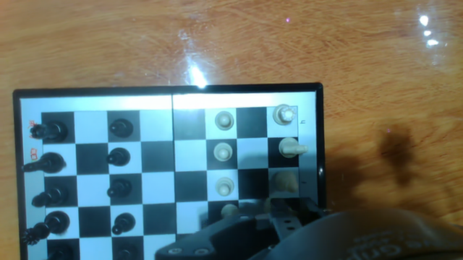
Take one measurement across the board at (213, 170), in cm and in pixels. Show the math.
Actual size ≈ 21.7 cm
Opposite edges: (17, 176), (324, 168)
Size in pixels = √((324 − 17)² + (176 − 168)²) = 307 px
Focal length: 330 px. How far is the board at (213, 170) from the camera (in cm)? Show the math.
Distance = focal length × actual size / size in pixels = 330 × 21.7 / 307 = 23.3 cm
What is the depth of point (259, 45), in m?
0.25
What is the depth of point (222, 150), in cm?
22.2
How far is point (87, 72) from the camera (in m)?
0.24
